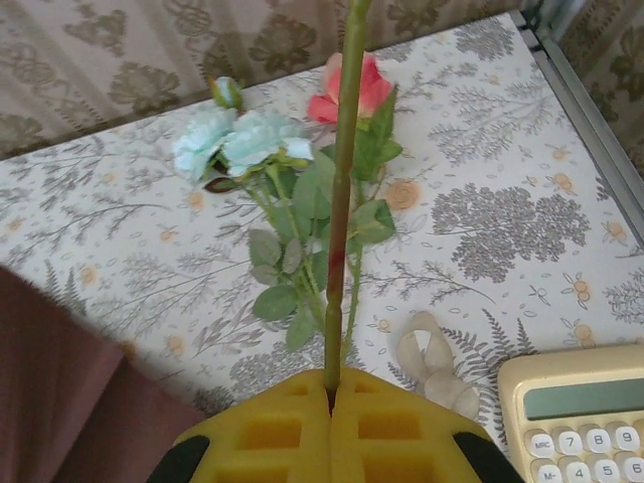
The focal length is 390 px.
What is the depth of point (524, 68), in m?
0.38
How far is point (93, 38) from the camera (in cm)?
31.6
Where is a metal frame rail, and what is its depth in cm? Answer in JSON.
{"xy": [589, 112], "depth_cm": 36.7}
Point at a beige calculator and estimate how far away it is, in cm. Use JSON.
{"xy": [579, 413], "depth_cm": 27.4}
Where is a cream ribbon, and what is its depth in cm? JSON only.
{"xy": [433, 367], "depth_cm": 28.9}
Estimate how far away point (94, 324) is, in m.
0.34
